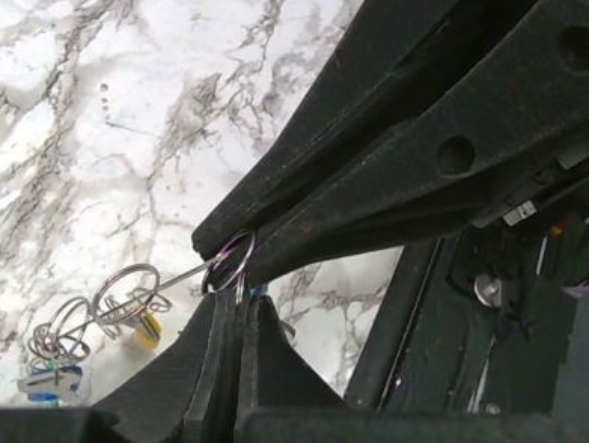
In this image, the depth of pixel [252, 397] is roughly 3.2 in.
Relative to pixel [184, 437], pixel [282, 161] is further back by 3.5 in.
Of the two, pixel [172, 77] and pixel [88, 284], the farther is pixel [172, 77].
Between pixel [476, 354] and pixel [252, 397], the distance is 16.1 in.
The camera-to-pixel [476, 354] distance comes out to 18.0 in.
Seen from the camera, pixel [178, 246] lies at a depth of 16.5 in.
